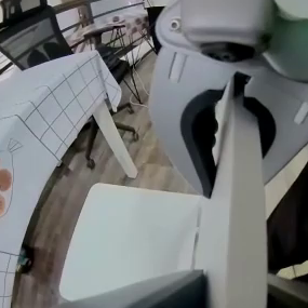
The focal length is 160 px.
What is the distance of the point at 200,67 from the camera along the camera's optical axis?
0.238ft

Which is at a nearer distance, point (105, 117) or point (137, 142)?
point (105, 117)

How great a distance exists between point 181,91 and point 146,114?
142.1cm

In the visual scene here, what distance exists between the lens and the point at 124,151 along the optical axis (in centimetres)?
96.0

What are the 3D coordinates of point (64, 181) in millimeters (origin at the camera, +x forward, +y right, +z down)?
(1275, -699, 188)

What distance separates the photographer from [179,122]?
0.308 feet

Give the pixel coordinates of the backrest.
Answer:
(240, 228)

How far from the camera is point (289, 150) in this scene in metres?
0.072

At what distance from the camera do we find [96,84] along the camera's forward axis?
2.098 ft

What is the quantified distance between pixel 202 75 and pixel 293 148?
0.064m

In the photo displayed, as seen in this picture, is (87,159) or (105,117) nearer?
(105,117)

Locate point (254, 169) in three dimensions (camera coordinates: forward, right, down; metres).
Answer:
(0.074, 0.052, 0.006)

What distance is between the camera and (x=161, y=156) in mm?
1164

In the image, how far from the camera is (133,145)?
4.204 ft

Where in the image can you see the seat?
(131, 237)

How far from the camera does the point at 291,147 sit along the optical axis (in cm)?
7.0

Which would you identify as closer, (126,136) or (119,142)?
(119,142)

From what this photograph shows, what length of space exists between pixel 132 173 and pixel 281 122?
40.53 inches
